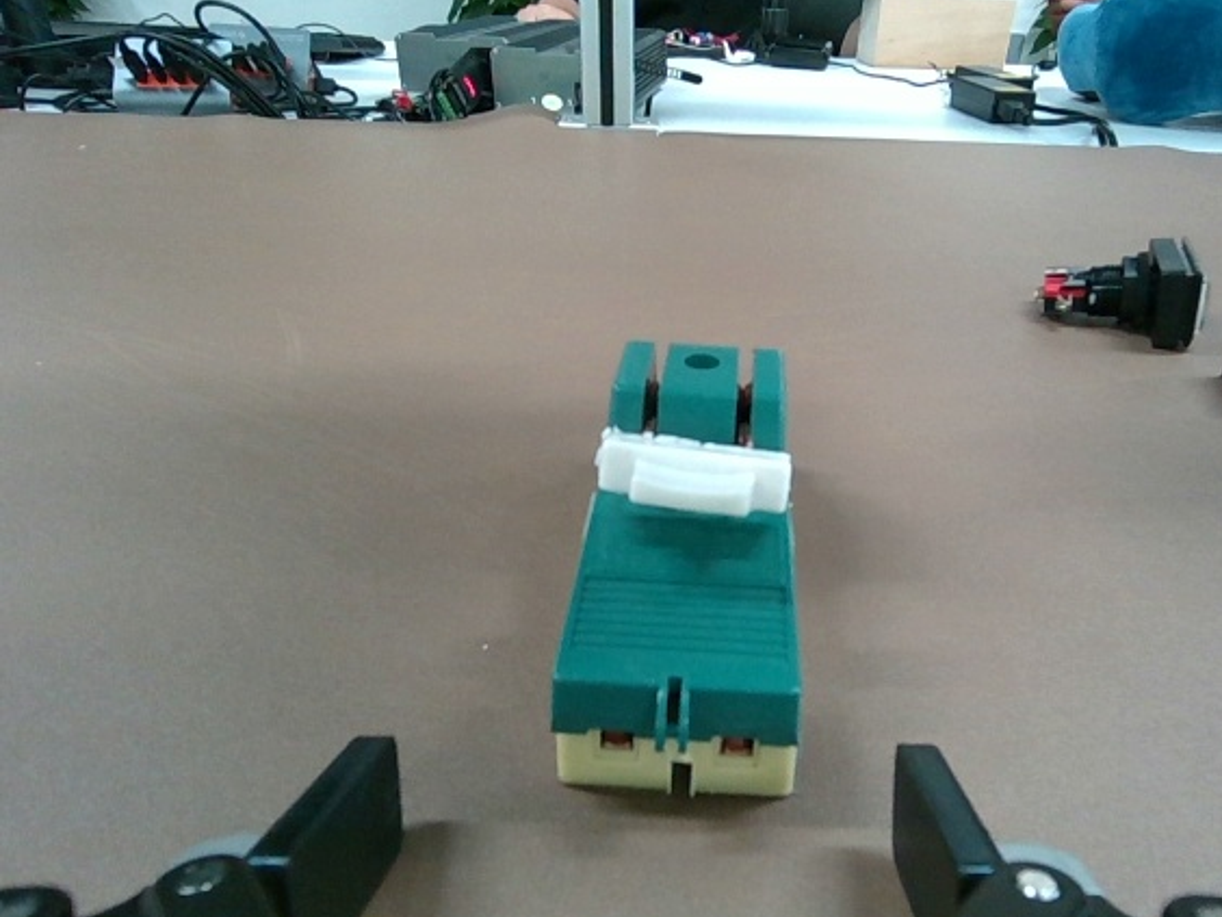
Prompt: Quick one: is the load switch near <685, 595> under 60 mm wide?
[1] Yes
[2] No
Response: 1

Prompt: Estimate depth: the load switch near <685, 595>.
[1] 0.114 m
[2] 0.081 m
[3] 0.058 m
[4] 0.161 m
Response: 4

